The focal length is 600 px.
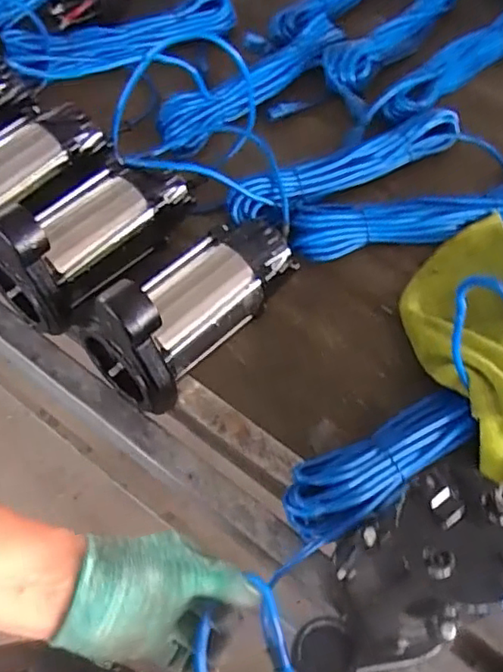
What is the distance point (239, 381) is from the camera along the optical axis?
697mm

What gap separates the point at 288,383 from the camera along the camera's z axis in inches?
27.55

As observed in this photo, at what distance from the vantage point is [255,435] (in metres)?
0.638

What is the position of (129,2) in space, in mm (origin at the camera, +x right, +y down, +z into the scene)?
(-201, -553, 1024)

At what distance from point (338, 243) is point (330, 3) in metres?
0.529

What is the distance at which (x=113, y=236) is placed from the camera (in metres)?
0.700

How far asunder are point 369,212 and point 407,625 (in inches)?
18.87

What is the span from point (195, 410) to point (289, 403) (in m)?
0.109

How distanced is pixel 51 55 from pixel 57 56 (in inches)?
0.41

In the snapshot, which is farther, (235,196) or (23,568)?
(235,196)

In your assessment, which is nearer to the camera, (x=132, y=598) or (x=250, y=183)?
(x=132, y=598)

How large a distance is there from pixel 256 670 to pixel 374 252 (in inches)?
34.87

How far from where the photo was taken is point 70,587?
390mm

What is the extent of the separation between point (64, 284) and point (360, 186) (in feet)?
1.369

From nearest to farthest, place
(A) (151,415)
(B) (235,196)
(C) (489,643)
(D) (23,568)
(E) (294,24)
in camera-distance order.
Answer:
(D) (23,568) < (C) (489,643) < (A) (151,415) < (B) (235,196) < (E) (294,24)

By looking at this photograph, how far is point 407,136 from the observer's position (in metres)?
0.833

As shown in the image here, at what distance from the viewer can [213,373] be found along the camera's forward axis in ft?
2.262

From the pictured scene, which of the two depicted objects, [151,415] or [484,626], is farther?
[151,415]

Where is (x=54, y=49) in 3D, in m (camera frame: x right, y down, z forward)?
(-0.298, -0.434, 0.937)

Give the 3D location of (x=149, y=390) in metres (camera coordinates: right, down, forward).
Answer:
(-0.101, 0.054, 0.599)

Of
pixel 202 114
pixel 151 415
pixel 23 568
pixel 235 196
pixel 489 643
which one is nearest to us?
pixel 23 568

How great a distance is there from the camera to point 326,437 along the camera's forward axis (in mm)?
645

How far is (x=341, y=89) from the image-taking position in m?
0.916
